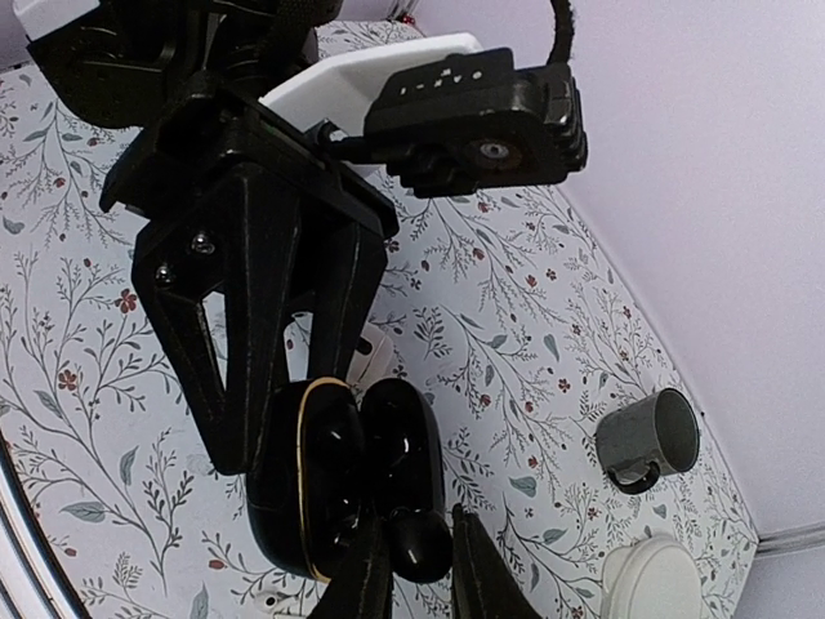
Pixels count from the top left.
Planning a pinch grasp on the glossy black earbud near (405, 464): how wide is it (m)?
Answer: 0.019 m
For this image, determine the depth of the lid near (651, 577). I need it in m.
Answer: 0.359 m
